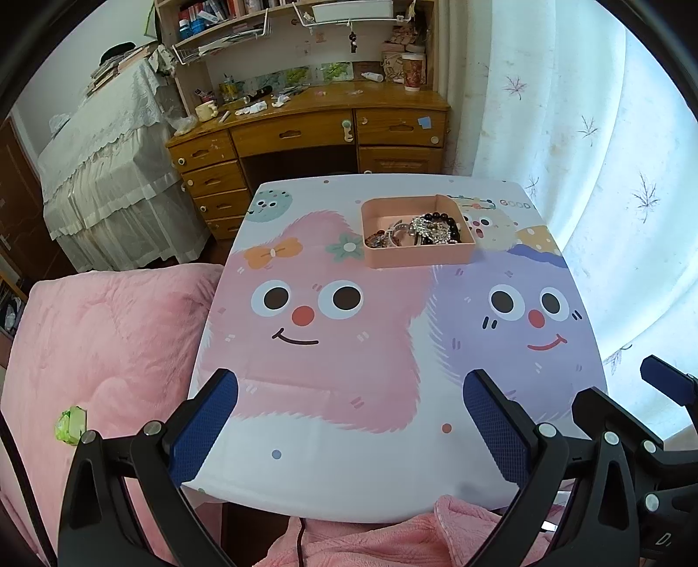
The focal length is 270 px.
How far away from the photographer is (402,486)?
25.2 centimetres

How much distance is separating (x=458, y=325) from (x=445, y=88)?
957 millimetres

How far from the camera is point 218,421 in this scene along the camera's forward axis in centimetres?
8.7

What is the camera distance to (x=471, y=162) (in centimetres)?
66.8

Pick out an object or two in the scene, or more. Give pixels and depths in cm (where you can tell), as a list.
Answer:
- white curtain [589, 153]
- small table [349, 471]: 26.9 cm
- pink quilted bed [96, 349]
- wooden desk [306, 131]: 85.9 cm
- pink tray [419, 257]: 40.6 cm

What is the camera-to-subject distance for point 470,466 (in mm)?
253

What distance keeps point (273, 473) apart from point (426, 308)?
309 mm

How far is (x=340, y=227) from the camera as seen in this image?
0.492 metres

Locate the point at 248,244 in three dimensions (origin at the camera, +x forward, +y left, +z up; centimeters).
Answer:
(49.3, 19.4, 10.1)

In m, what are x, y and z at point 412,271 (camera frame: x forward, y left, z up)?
(0.419, -0.104, 0.039)

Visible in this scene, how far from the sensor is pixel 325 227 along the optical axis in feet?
1.625

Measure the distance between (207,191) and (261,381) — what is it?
43.68 inches

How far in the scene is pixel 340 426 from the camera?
0.302 meters

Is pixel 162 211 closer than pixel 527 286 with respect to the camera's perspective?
No

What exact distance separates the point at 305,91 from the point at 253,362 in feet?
3.835

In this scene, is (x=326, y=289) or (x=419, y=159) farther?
(x=419, y=159)

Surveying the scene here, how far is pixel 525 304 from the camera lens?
0.364m

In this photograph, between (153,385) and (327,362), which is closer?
(327,362)
